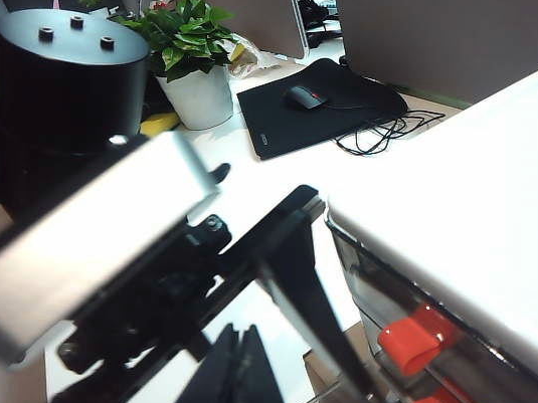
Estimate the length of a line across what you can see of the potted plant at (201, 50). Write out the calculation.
Physical span ≈ 17.8 cm
Edge pixels: (158, 78), (230, 33)
Apparent span = √((230 - 158)² + (78 - 33)²) = 85 px
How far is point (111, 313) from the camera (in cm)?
18.2
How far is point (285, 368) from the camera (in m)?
0.426
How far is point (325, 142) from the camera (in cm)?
80.7
